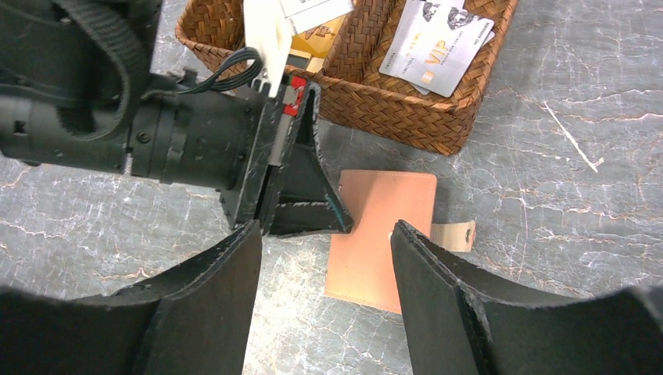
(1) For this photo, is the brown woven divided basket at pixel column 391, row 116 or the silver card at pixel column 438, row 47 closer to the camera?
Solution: brown woven divided basket
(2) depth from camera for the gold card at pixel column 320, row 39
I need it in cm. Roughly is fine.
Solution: 32
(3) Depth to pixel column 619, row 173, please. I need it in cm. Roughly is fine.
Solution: 25
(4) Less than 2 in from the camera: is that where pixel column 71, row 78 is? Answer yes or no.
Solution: No.
